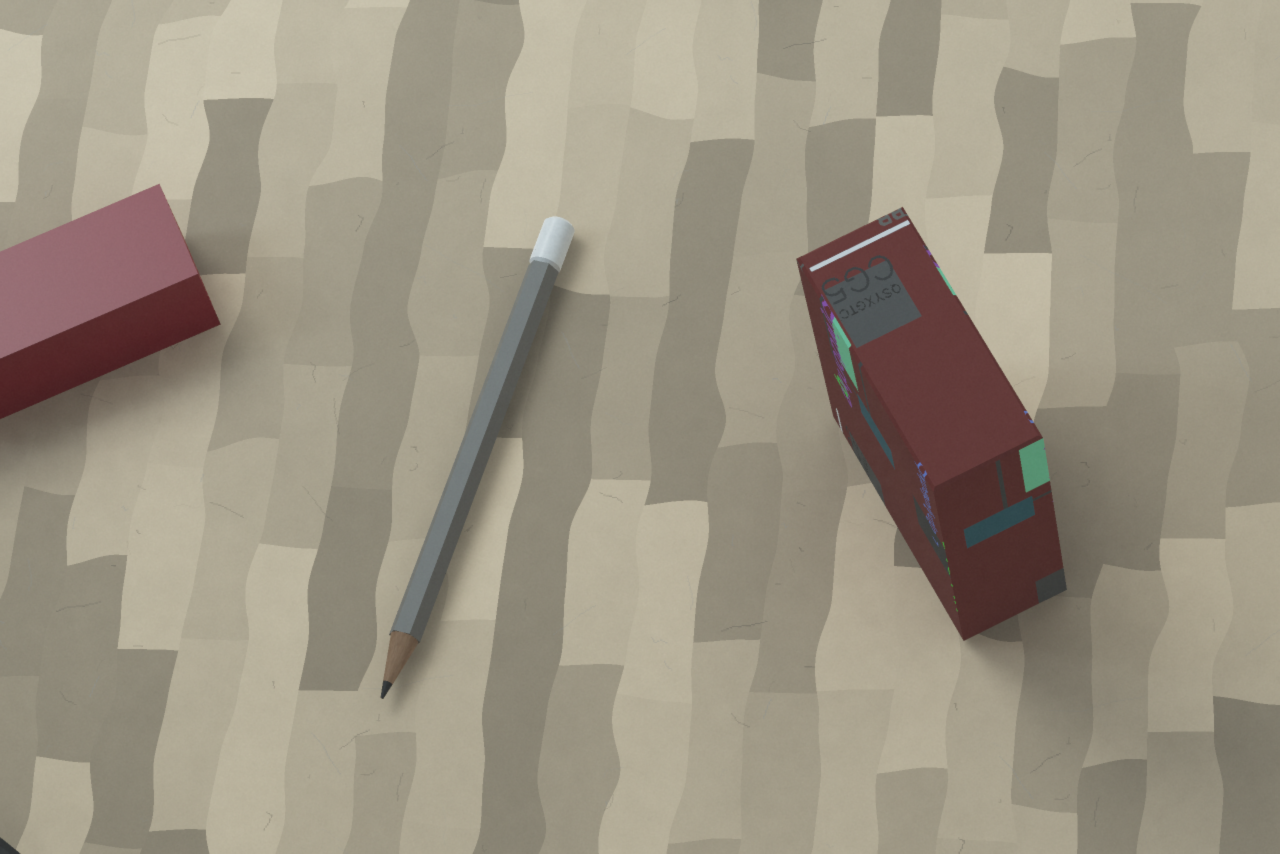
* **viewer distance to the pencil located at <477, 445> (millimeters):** 1191
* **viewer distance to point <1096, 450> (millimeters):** 1173
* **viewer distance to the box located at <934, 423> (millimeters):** 1092
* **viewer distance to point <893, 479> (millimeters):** 1137
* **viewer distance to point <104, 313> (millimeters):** 1204
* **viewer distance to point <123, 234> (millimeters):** 1215
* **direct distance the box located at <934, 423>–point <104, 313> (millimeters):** 236
